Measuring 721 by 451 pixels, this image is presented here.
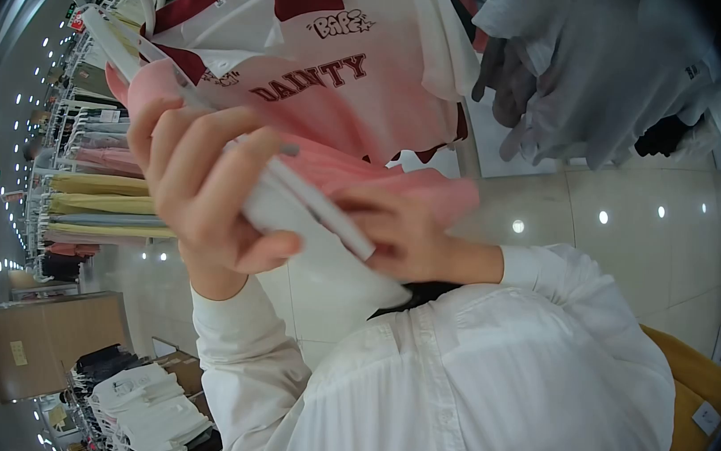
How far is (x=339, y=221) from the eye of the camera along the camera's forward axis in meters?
0.203

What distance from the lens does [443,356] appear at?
20.9 centimetres

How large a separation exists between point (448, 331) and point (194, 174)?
0.215 metres

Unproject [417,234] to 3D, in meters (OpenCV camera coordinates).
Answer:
(0.046, 0.007, 0.216)

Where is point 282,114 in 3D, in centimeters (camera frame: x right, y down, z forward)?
(-13.2, -19.5, 43.3)

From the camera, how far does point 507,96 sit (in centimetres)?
45.0

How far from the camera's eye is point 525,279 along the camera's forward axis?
259mm

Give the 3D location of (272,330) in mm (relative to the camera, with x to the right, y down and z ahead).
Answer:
(-103, 123, 293)

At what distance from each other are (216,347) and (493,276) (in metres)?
0.301

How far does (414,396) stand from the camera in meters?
0.173

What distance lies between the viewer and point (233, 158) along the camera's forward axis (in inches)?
3.92

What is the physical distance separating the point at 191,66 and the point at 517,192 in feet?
5.003

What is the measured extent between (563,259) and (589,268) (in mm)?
45

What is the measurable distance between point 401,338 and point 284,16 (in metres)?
0.324

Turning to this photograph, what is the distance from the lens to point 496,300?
0.210 metres

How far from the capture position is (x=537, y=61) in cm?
21.6

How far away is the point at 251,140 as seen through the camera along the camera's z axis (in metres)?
0.103

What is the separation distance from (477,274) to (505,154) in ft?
1.654
